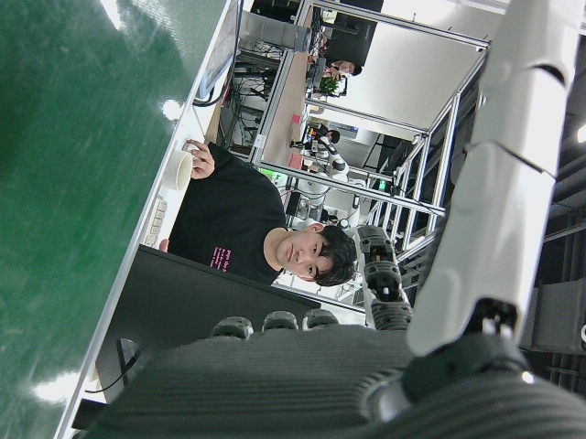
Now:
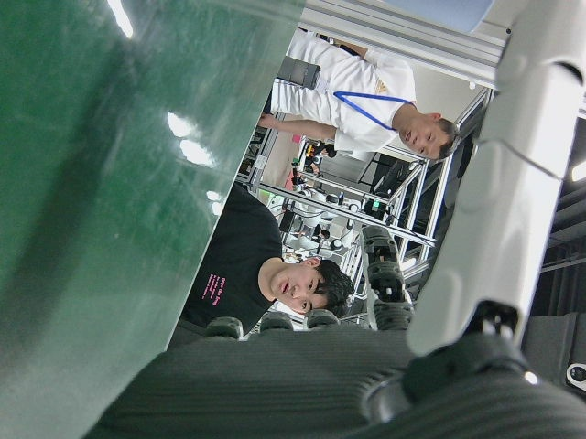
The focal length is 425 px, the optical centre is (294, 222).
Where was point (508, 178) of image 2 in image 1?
moved
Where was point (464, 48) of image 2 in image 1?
out of view
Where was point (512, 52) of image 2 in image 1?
moved
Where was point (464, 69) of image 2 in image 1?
out of view
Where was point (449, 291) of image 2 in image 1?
on the gripper
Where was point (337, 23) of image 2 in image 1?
out of view
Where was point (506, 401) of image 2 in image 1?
on the gripper
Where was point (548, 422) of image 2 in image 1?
on the gripper
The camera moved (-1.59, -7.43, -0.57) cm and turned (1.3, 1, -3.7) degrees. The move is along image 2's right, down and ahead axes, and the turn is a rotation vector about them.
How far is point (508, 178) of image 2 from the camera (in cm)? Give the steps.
In image 1: it moved, so can't triangulate
Depth ≈ 8.0 cm
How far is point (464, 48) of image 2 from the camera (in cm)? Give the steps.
In image 1: out of view, so can't triangulate
Depth ≈ 58.0 cm
